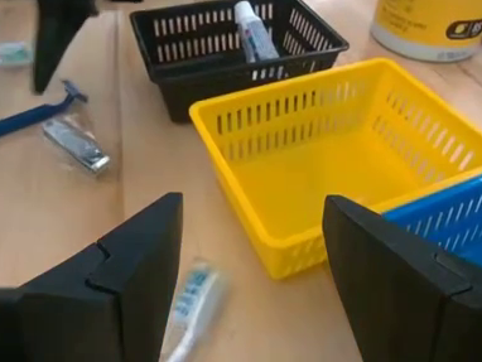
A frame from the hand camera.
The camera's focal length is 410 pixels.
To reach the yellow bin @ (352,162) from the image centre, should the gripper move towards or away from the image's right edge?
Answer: towards
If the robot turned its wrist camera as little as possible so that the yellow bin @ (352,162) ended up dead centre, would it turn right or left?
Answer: right
